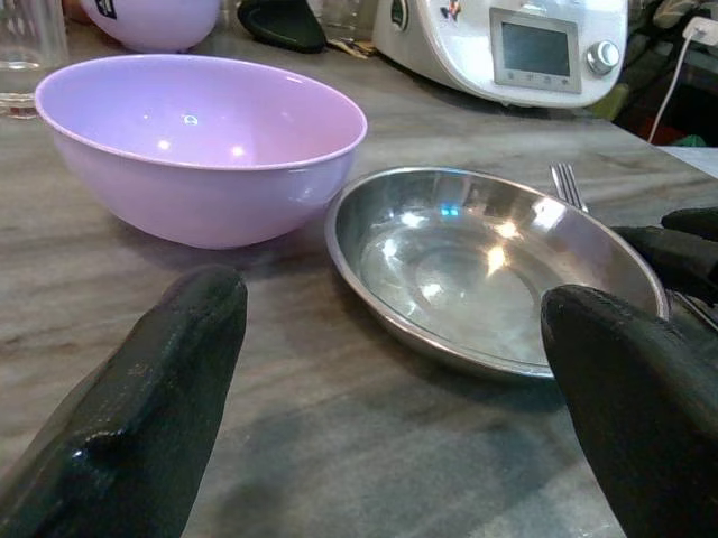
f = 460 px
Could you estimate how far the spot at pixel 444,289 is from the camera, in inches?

About 9.0 inches

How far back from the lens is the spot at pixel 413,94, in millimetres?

About 517 millimetres

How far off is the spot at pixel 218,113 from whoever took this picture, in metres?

About 0.263 metres

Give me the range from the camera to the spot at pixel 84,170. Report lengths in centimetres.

About 17.7 centimetres

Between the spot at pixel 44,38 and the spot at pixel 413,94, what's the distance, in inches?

About 13.7 inches

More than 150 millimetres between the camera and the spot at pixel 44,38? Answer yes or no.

Yes

